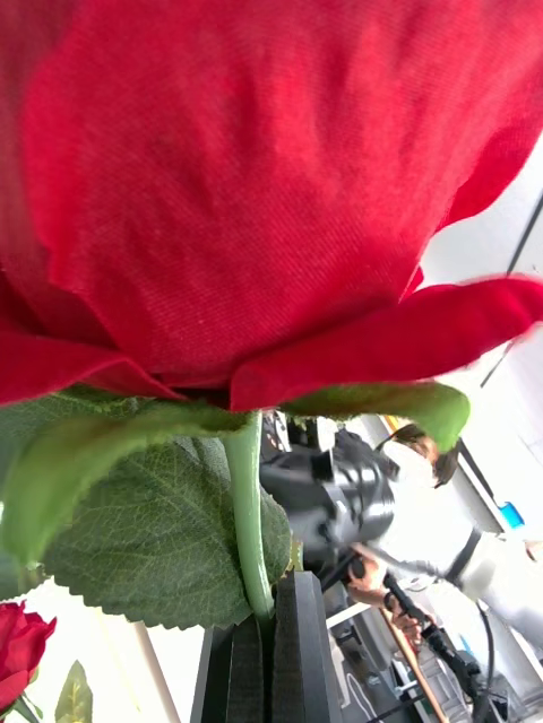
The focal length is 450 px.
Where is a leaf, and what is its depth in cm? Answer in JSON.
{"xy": [76, 698], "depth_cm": 37.3}
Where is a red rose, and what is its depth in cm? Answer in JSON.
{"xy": [22, 641], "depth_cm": 32.8}
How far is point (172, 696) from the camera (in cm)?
49.8
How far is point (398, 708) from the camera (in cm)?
353.4
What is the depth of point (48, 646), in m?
0.41
